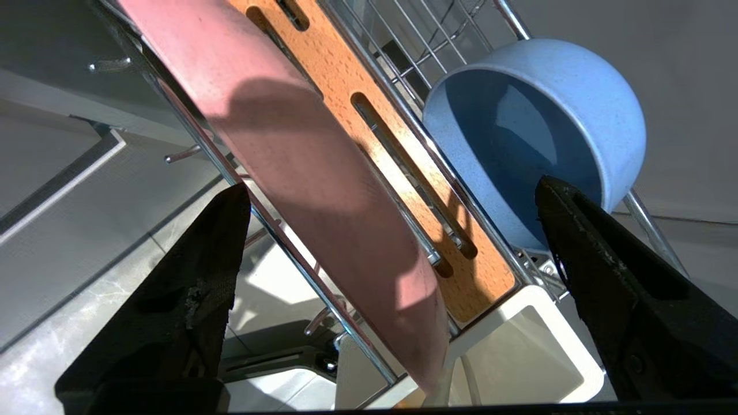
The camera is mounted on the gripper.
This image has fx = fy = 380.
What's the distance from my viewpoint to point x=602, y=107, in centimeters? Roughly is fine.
16 cm

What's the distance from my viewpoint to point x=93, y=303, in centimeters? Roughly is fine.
70 cm

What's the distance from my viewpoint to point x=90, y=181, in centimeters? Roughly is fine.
36 cm

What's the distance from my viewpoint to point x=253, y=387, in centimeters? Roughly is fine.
51 cm

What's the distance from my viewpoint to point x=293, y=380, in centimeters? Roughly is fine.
50 cm

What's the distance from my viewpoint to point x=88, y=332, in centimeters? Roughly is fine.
70 cm

